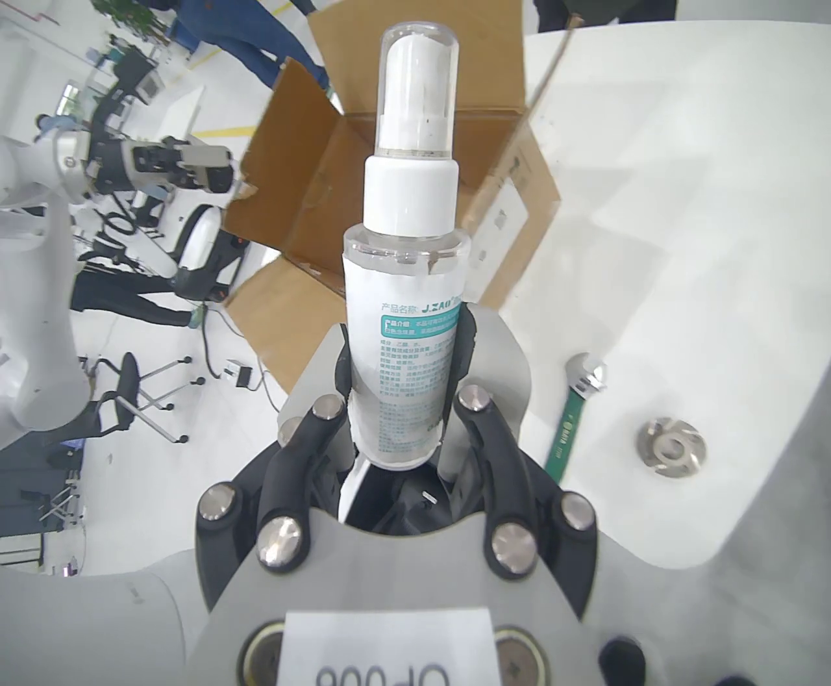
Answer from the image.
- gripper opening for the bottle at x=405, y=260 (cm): 3.7
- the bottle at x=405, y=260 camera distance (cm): 8.6
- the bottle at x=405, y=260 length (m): 0.144
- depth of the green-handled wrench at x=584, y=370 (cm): 33.8
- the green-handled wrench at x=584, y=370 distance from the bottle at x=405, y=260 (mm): 330
